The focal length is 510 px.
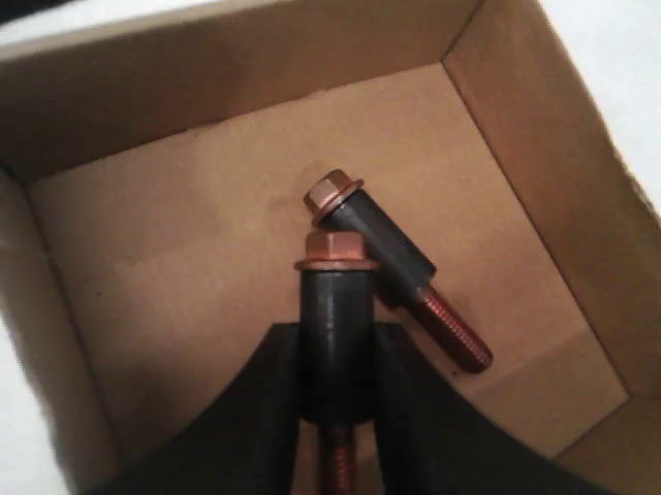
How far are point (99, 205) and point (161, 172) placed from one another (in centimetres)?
1.9

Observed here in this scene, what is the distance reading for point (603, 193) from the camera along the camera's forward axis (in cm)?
13.8

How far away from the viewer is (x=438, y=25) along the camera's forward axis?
0.516 feet

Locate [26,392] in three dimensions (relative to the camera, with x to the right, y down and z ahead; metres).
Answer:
(-0.073, 0.040, 0.124)

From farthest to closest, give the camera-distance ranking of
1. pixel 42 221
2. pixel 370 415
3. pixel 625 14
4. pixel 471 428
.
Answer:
pixel 625 14
pixel 42 221
pixel 370 415
pixel 471 428

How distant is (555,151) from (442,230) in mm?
40

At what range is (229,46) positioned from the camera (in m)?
0.124

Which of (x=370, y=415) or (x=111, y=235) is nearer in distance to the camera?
(x=370, y=415)

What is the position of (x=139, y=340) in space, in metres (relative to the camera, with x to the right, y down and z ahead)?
(-0.049, 0.030, 0.131)

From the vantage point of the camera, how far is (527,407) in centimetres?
15.2

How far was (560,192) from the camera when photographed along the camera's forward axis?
150 mm

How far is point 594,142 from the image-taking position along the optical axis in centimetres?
13.4

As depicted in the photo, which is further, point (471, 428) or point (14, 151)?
point (14, 151)

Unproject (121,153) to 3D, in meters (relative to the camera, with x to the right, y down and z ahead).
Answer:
(-0.059, -0.020, 0.144)

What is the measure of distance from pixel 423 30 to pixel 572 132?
0.054 metres

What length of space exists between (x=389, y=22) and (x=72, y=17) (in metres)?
0.094

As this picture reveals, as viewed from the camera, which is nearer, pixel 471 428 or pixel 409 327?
pixel 471 428

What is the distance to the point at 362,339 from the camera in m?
0.110

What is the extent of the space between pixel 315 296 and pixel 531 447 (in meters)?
0.087

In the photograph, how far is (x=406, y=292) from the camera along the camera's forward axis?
0.442 ft

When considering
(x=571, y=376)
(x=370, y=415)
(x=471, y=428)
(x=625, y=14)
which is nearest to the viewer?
(x=471, y=428)

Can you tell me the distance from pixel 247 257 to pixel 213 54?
0.055 m

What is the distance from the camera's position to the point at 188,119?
5.69 inches
